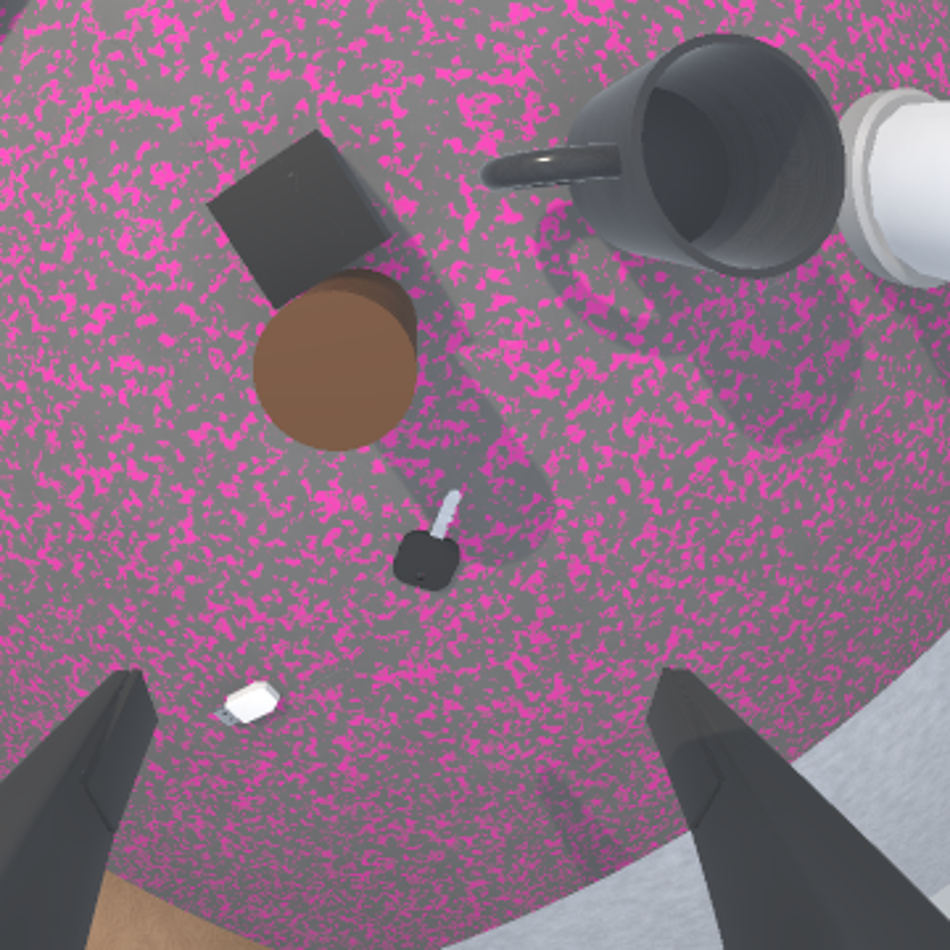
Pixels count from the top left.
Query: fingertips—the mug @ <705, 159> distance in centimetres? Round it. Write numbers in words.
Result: twenty-two centimetres
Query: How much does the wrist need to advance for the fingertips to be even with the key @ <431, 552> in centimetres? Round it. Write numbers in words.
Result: fifteen centimetres
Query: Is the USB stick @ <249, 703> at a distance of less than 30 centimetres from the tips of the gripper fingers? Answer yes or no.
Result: yes
